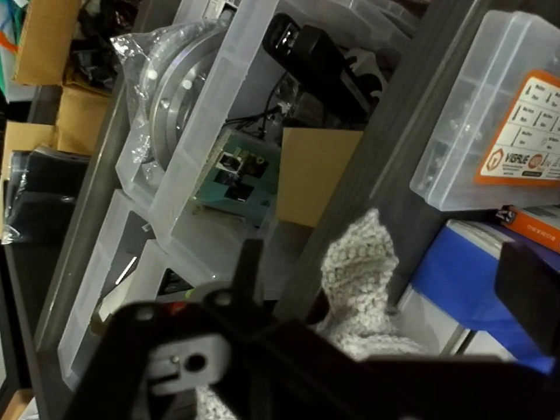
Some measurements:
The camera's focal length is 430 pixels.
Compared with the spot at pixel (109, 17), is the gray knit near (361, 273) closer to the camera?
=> Yes
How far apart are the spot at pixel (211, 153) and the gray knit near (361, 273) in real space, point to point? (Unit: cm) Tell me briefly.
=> Approximately 22.3 centimeters.
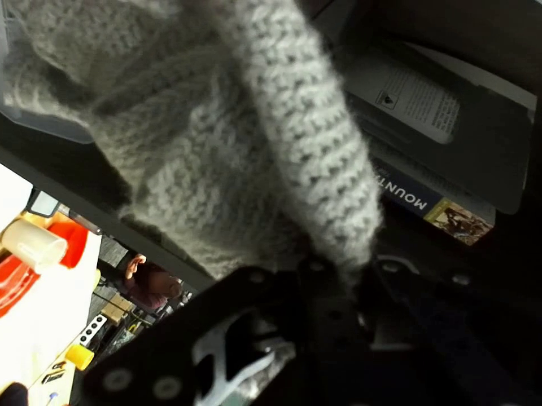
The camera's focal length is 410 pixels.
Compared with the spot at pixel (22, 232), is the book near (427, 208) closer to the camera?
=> Yes
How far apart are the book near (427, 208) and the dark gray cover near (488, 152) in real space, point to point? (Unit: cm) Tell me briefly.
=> Approximately 7.5 centimeters.
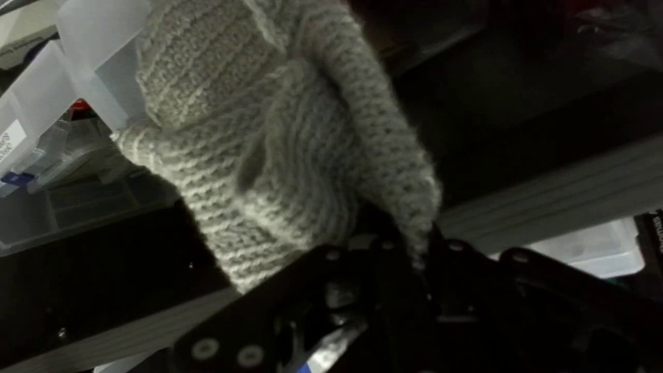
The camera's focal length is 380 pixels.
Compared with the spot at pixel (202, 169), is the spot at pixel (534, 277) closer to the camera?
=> Yes
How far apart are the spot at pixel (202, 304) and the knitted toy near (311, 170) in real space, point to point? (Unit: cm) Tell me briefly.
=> Approximately 14.9 centimeters.
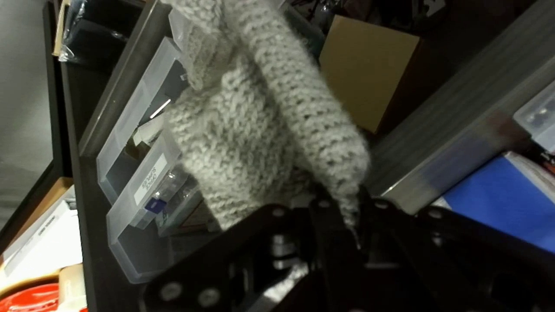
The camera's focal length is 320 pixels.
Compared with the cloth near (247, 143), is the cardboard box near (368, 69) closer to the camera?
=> No
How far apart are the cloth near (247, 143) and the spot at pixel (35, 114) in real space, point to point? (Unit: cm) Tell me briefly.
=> Approximately 185.3 centimeters.
